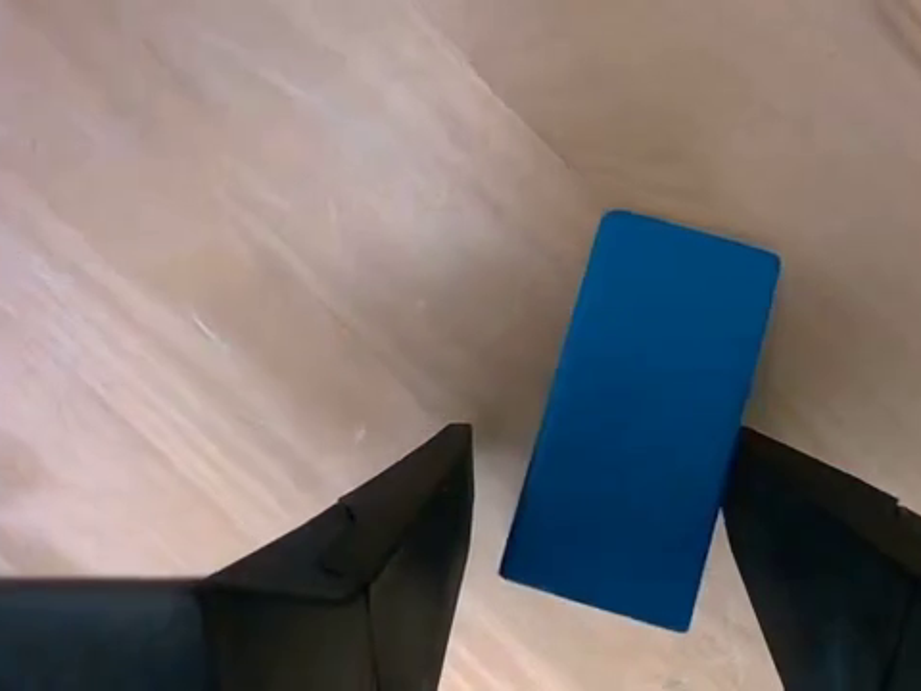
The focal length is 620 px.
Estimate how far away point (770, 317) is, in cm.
10.0
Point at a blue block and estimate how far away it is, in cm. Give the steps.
Pixel: (630, 459)
Edge pixels: (592, 605), (697, 231)
Apparent size = √((697 − 592)² + (605 − 231)²) = 388 px
Physical size ≈ 5.7 cm
Distance from the camera = focal length × physical size / apparent size = 620 × 5.7 / 388 = 9.1 cm
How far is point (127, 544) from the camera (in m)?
0.13
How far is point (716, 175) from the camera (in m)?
0.10
